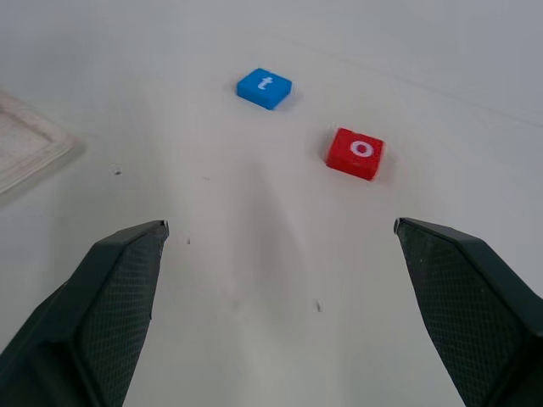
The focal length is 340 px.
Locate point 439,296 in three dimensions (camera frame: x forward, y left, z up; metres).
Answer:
(0.080, -0.042, -0.022)

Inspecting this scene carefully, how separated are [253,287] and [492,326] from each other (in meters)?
0.118

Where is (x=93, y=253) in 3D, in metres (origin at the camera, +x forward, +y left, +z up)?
(0.071, 0.037, -0.011)

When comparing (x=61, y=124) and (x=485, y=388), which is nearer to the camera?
(x=485, y=388)

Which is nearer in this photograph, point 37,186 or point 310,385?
point 310,385

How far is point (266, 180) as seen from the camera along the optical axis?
21.4 cm

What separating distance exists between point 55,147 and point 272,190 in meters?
0.145

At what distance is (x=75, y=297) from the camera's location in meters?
0.061

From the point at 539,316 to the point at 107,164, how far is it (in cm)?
21.9

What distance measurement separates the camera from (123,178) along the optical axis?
0.679ft

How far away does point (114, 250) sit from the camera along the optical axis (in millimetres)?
72

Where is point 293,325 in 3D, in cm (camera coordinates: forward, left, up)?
(15.7, -1.2, -5.7)

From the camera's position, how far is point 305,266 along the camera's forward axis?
0.579ft

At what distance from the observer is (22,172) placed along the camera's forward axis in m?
0.203

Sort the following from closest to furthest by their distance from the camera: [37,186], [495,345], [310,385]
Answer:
[495,345]
[310,385]
[37,186]

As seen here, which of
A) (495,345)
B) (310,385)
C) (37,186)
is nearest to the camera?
(495,345)

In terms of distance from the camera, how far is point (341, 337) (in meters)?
0.151

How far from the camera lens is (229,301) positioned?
6.40 inches

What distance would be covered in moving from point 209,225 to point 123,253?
118 millimetres

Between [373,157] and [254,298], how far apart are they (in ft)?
0.402

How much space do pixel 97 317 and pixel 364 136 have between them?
0.686ft

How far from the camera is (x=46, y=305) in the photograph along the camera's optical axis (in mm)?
60

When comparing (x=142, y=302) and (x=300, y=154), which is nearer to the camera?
(x=142, y=302)
